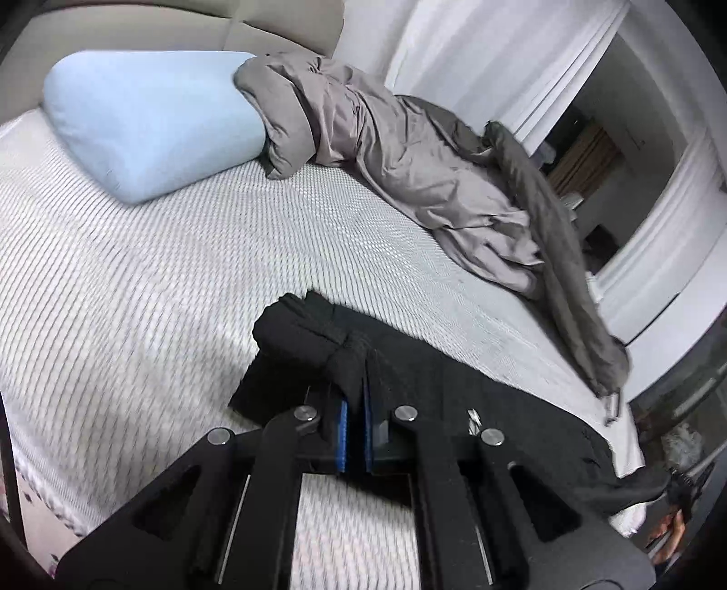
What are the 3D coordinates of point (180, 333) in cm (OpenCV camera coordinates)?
(-16.7, 4.0, 22.5)

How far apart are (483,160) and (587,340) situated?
683mm

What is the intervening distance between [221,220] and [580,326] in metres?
0.908

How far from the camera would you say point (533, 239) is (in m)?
0.695

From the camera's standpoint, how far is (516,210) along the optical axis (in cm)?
69.6

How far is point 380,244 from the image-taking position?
1.716 ft

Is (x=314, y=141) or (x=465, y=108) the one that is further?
(x=465, y=108)

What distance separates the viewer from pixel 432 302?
0.488m

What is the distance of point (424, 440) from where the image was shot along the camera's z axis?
67mm

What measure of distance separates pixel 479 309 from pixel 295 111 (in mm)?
578

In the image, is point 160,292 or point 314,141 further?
point 314,141

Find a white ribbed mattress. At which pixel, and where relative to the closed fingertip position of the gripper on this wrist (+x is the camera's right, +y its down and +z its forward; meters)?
(136, 295), offset (-0.220, -0.030, 0.086)

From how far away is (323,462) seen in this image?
64 mm

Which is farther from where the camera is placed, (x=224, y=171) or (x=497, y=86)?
(x=497, y=86)

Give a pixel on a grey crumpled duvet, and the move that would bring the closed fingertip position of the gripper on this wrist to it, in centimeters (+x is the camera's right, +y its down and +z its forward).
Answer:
(409, 168), offset (12.7, -33.8, 51.3)

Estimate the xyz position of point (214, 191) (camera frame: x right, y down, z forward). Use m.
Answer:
(-0.225, -0.156, 0.379)

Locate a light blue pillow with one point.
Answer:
(150,123)

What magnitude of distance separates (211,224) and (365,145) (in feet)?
1.521

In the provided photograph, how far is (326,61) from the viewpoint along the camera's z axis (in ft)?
2.074

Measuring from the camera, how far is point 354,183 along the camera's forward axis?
0.660m
